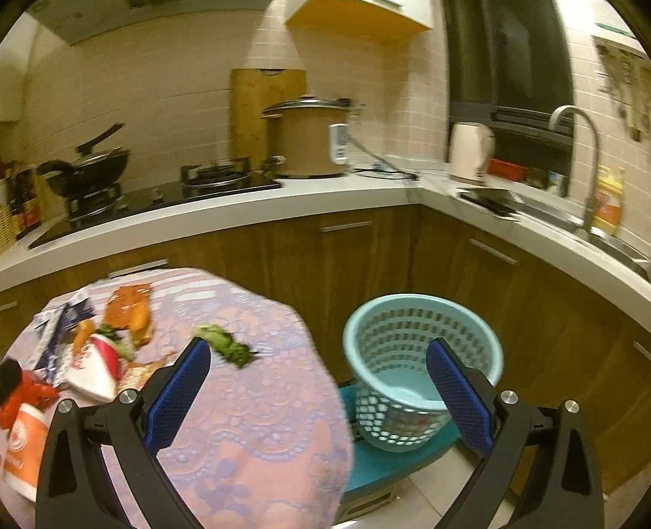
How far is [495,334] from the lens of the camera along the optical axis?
0.556 m

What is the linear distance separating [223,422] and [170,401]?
18.6cm

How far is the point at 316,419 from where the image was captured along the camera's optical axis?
0.233 metres

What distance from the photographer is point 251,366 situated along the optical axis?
0.933 feet

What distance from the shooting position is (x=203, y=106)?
817 mm

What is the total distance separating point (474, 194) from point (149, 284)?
0.774 metres

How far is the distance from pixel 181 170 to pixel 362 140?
0.860m

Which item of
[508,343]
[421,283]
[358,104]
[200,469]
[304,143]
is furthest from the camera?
[358,104]

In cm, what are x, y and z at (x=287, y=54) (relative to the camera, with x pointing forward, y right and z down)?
(84.9, -15.7, -89.9)

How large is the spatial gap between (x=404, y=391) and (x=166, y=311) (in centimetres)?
53.2

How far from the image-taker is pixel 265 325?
0.351m

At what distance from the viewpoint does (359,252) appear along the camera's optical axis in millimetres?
712

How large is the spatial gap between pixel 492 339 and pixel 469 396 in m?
0.403

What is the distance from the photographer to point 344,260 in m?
0.700

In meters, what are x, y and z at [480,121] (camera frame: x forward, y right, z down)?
(0.982, 0.758, -0.705)

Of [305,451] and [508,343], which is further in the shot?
[508,343]

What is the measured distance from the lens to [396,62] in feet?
3.170

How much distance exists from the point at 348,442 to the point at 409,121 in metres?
1.235

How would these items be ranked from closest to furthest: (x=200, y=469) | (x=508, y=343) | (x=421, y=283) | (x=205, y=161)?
(x=200, y=469) → (x=508, y=343) → (x=421, y=283) → (x=205, y=161)

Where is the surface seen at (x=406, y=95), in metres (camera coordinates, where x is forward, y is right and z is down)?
(1.004, 0.379, -0.789)

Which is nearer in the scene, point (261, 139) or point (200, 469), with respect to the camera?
point (200, 469)

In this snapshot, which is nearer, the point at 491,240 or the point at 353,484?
the point at 353,484

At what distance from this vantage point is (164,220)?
1.428 ft
